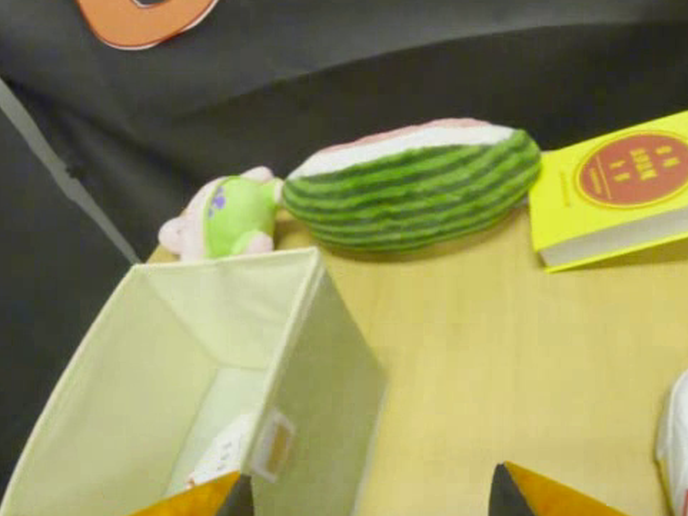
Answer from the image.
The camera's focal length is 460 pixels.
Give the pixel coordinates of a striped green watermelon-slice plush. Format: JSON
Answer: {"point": [412, 186]}
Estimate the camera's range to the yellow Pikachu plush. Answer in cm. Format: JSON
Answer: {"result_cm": null}
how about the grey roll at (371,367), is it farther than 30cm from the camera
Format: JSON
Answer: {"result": null}
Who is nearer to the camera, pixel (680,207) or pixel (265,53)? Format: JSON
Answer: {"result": "pixel (680,207)"}
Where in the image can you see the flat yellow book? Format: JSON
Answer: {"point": [657, 182]}
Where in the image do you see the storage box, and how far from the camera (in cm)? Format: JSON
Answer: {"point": [326, 418], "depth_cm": 28.5}
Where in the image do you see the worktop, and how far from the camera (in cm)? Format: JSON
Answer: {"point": [527, 390], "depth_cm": 33.9}
